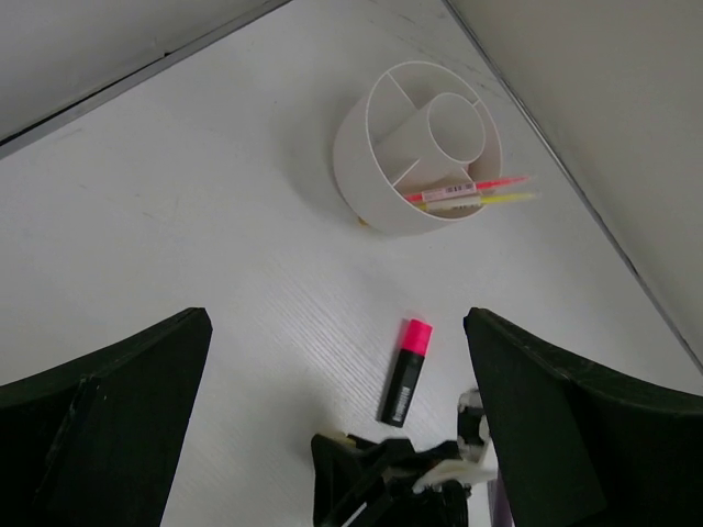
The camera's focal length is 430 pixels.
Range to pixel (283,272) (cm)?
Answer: 39.5
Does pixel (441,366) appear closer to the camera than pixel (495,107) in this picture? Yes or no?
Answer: Yes
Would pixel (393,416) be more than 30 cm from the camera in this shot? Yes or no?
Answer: Yes
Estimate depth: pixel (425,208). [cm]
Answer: 38.9
